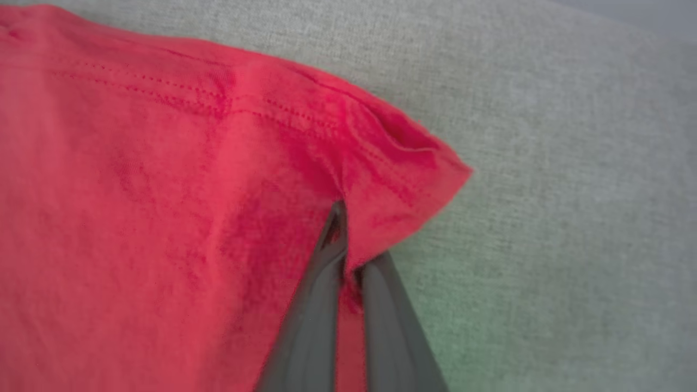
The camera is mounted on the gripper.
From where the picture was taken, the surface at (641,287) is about 10.1 centimeters away.
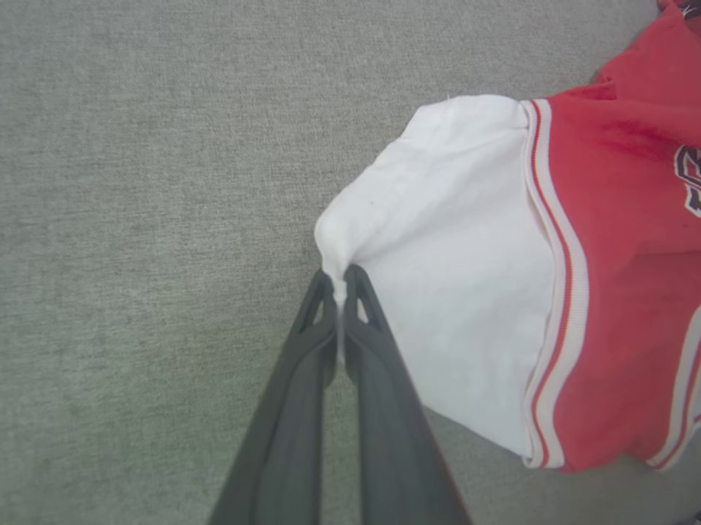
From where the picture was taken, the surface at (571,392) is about 15.2 centimeters away.
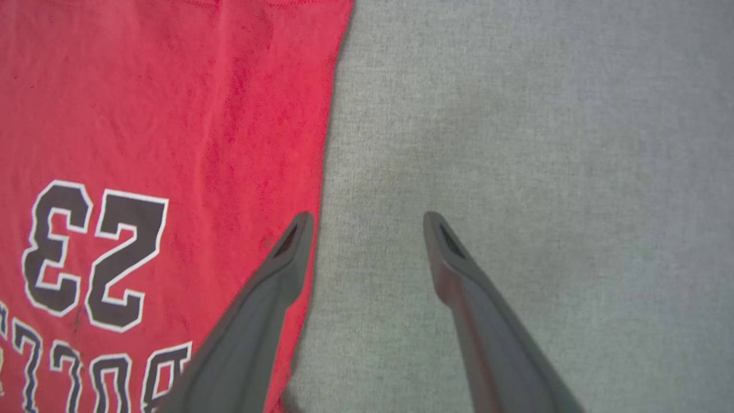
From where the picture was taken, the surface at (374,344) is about 17.3 centimeters away.
